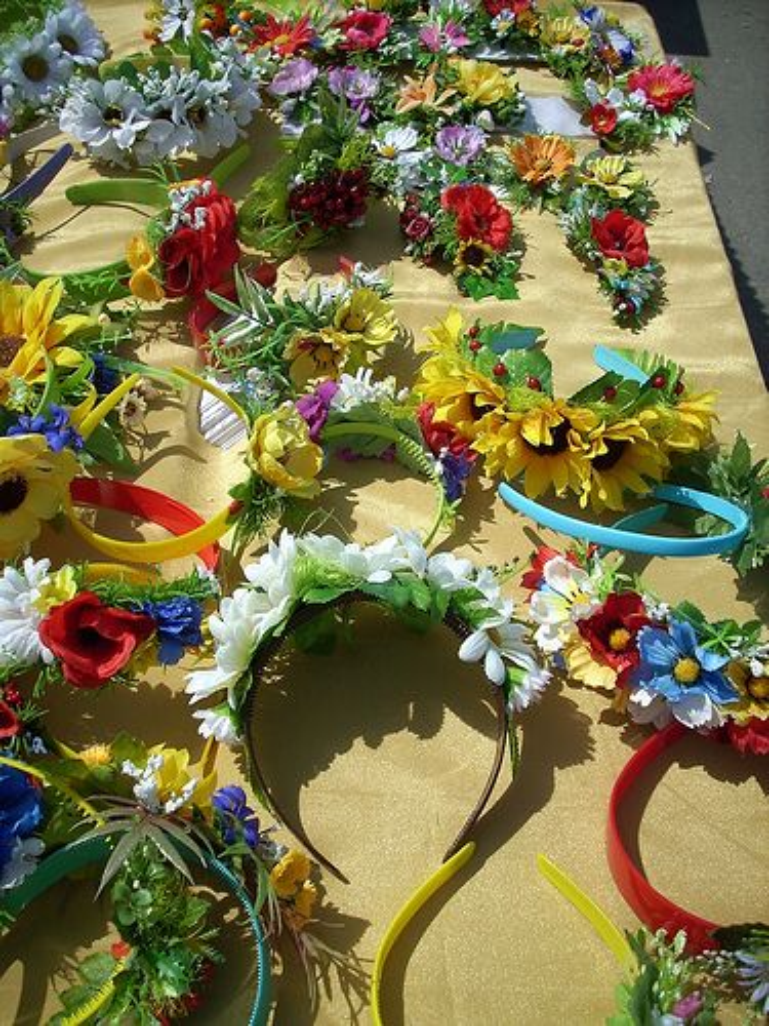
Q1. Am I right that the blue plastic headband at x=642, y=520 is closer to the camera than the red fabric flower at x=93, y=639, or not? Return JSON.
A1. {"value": false}

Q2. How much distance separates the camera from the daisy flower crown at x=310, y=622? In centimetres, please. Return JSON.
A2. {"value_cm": 96}

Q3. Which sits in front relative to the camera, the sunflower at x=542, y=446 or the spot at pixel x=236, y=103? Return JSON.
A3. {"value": "sunflower at x=542, y=446"}

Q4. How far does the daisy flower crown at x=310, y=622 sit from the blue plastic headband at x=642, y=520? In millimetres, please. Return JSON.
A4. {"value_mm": 226}

